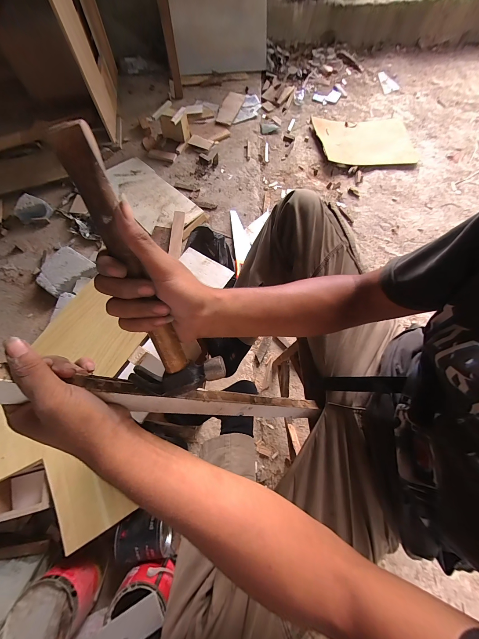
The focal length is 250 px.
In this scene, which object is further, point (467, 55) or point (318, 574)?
point (467, 55)

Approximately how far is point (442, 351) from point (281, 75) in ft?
6.871

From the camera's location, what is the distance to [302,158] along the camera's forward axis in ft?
4.497

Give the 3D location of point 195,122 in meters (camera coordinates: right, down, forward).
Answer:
(-0.263, -1.145, 1.367)

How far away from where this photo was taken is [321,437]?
430 mm

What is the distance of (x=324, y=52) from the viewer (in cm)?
163.4

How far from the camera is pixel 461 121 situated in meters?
1.539

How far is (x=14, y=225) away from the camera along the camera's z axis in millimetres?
1091

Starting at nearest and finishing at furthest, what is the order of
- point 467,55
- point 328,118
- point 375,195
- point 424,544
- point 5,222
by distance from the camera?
point 424,544, point 5,222, point 375,195, point 328,118, point 467,55

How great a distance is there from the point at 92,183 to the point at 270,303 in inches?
8.02

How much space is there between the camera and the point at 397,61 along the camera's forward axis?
1638 mm

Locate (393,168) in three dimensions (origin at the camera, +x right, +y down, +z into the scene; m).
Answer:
(0.849, -0.840, 1.381)

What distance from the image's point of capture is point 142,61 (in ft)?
4.813

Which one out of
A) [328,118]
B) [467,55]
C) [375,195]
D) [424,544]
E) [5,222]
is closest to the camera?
[424,544]

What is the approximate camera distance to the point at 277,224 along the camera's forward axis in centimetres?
54.0

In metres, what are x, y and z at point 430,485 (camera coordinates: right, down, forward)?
(0.222, 0.193, 0.311)

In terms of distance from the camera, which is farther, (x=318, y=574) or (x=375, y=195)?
(x=375, y=195)

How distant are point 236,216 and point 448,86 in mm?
1806

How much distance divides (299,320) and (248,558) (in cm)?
23.5

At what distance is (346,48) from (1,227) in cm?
234.2

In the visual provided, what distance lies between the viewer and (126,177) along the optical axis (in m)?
1.238

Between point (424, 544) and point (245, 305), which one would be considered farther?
point (424, 544)

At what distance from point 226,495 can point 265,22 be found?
7.702ft
